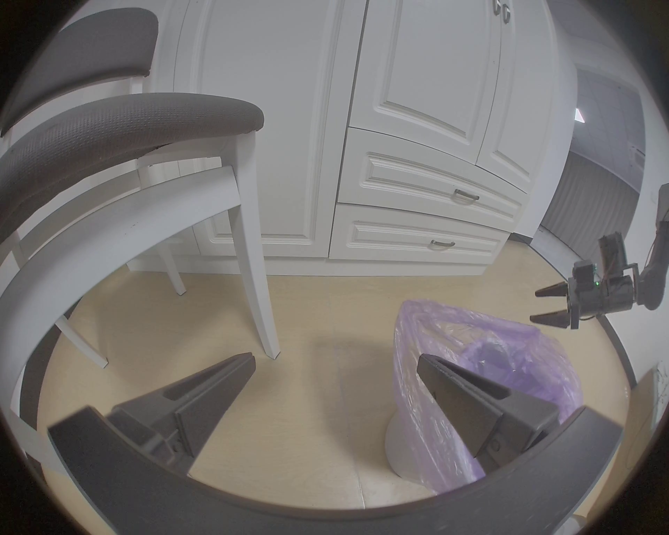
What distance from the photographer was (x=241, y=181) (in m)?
0.151

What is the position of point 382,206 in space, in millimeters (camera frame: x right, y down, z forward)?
(132, -168, 468)

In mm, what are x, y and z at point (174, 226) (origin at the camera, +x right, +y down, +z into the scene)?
(-117, -31, 104)

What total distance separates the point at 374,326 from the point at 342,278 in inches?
8.05

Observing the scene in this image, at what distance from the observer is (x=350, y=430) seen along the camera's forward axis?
0.276 metres

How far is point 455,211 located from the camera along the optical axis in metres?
0.496

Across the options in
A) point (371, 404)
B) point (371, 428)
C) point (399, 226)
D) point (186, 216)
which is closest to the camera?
point (186, 216)

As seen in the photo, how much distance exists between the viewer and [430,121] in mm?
332

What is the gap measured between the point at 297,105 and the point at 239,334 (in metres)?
0.543

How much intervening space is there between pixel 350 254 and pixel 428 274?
0.368 m

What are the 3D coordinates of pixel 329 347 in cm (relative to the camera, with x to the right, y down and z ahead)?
(-1.1, 19.4, 42.1)

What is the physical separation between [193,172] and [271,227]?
249mm

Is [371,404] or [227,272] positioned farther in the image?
[227,272]

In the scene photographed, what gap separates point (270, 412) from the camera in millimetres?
284

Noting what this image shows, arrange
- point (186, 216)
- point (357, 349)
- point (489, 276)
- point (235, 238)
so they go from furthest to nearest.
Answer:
point (489, 276) > point (357, 349) > point (235, 238) > point (186, 216)

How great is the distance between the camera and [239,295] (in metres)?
0.504

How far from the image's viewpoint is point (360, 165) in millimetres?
393

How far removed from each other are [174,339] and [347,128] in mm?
662

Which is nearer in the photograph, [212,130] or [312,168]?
[212,130]

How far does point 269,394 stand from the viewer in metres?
0.313

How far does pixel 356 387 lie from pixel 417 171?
54.3 centimetres

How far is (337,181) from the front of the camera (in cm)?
41.3
